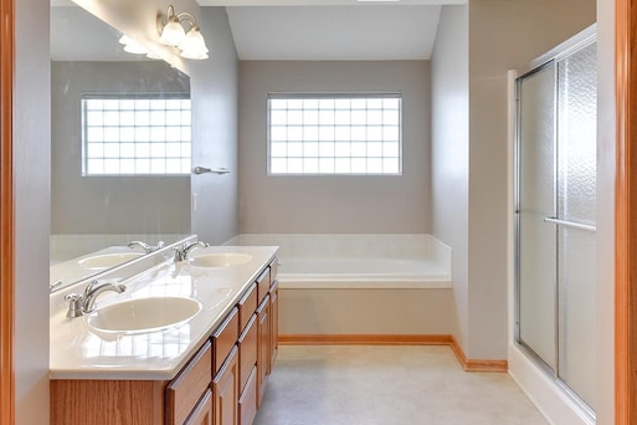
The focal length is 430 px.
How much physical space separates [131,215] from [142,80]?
682 mm

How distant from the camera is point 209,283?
192cm

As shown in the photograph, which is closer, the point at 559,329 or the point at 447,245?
the point at 559,329

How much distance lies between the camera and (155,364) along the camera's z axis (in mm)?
1088

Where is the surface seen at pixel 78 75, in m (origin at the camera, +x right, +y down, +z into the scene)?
(-0.92, -0.53, 1.70)

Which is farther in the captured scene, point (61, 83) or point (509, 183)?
point (509, 183)

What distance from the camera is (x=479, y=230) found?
291 cm

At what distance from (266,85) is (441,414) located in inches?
131

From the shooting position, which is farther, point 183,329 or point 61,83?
point 61,83

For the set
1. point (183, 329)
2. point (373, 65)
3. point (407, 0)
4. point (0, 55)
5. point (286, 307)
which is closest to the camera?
point (0, 55)

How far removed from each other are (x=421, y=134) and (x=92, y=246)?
3.28 metres

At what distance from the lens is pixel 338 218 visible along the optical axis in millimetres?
4367

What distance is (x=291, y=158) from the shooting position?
449cm

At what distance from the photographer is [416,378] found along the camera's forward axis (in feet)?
9.25

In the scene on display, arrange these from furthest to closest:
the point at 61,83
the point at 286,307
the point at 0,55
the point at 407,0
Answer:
1. the point at 286,307
2. the point at 407,0
3. the point at 61,83
4. the point at 0,55

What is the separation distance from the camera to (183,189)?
8.90ft

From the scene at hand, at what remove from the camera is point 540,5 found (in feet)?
9.16

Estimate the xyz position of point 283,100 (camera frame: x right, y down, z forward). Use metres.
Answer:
(-0.35, -1.16, 4.42)

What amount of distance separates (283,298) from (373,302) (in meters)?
0.71

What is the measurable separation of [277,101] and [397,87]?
1237 mm

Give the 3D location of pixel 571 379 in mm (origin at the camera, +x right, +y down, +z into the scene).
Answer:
(1320, 868, 2193)

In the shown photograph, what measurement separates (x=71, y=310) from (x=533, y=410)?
92.9 inches

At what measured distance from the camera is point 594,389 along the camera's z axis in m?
1.99
